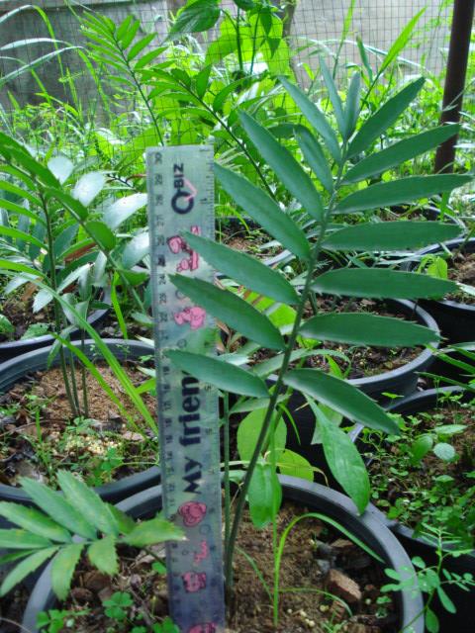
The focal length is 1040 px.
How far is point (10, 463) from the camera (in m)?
0.701
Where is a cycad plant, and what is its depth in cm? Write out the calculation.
Location: (350, 281)
Endpoints: (228, 586), (358, 75)
Span in pixels = √((358 - 228)² + (586 - 75)²) = 527 px
True span ≈ 24.1 cm
Depth = focal length · true span / span in pixels = 1040 · 24.1 / 527 = 47.6 cm
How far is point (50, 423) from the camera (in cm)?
73.9
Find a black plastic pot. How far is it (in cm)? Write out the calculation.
Location: (296, 495)
Endpoints: (44, 572), (394, 539)
Span in pixels = √((394 - 44)² + (572 - 539)²) = 352 px
True span ≈ 19.9 cm
Depth = focal length · true span / span in pixels = 1040 · 19.9 / 352 = 58.8 cm
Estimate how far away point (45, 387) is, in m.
0.782
